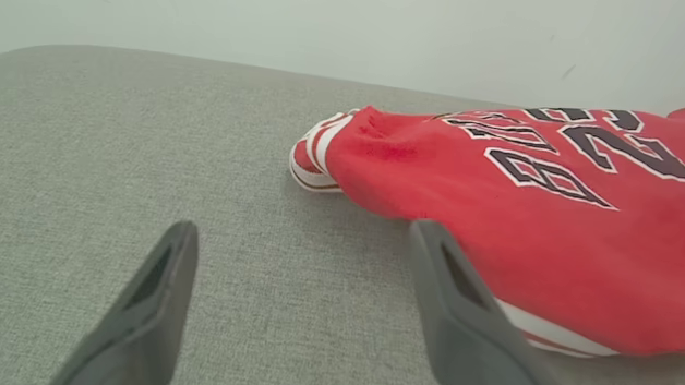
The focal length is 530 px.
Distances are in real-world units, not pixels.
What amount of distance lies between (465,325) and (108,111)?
346 mm

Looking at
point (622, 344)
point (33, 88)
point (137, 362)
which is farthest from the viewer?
point (33, 88)

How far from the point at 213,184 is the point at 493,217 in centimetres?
15.7

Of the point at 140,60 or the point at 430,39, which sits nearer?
the point at 140,60

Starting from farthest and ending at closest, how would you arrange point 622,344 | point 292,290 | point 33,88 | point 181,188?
point 33,88
point 181,188
point 292,290
point 622,344

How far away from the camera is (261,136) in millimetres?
354

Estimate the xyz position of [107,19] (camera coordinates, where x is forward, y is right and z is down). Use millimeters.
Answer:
(649, -294, -219)

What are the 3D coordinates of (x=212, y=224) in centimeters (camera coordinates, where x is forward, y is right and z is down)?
(26.9, -6.7, 1.6)

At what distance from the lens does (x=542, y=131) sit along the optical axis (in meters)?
0.306

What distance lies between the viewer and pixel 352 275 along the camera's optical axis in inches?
10.03

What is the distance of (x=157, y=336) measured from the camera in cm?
8.0

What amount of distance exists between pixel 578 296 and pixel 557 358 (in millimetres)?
41

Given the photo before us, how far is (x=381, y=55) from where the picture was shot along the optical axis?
664 millimetres

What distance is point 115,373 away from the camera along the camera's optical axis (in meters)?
0.070

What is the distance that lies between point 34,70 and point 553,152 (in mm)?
401

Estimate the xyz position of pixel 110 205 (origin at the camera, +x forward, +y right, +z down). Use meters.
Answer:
(0.272, -0.124, 0.007)

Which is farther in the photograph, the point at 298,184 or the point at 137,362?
the point at 298,184

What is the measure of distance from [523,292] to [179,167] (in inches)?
7.98

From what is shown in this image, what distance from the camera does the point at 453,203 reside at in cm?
22.1

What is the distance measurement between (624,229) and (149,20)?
1.932 ft

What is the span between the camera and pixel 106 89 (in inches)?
15.74

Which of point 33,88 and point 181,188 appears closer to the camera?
point 181,188

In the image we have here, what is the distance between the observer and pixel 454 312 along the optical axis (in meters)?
0.085
